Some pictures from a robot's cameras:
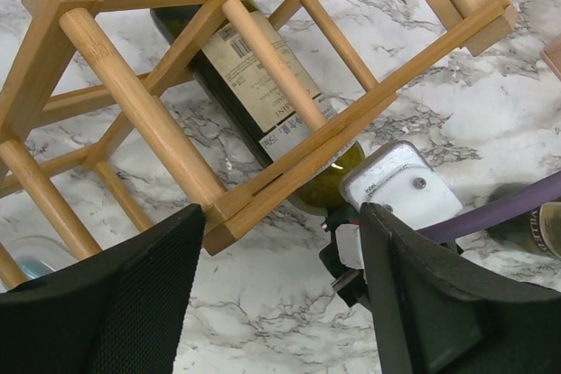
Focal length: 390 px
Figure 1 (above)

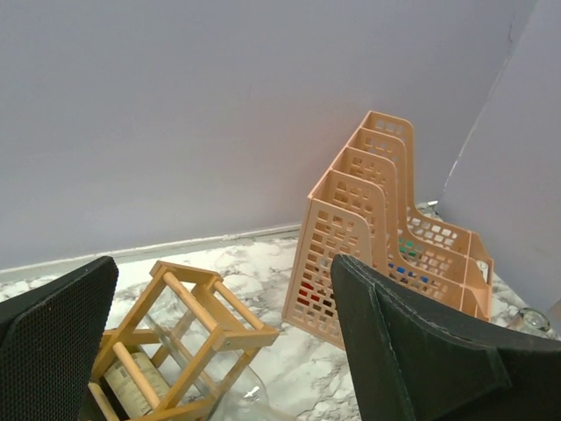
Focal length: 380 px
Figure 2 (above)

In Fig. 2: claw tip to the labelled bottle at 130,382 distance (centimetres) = 38
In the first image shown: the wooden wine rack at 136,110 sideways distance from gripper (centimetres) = 6 to the left
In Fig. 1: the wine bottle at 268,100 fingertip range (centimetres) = 14
